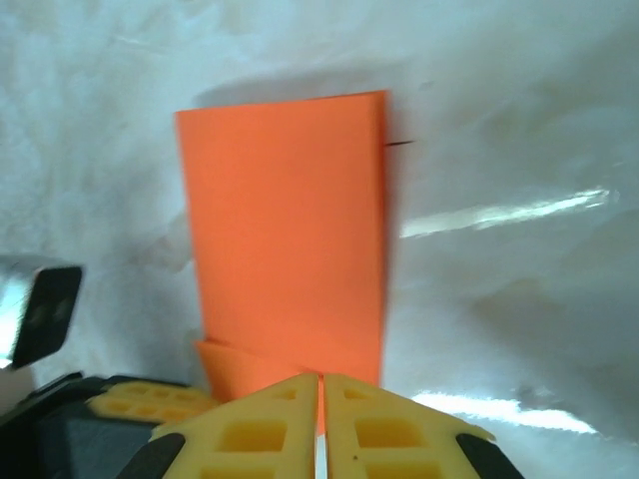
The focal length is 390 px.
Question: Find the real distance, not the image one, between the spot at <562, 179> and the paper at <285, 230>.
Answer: 87 mm

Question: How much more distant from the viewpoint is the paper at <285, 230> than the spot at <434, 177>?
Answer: 36 mm

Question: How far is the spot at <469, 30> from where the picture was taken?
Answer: 95 mm

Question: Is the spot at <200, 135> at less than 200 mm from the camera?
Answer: Yes

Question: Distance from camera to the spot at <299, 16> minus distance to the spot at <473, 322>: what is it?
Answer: 22 mm

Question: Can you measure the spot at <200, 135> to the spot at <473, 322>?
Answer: 126 mm

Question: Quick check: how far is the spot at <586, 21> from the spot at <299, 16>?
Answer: 82 mm

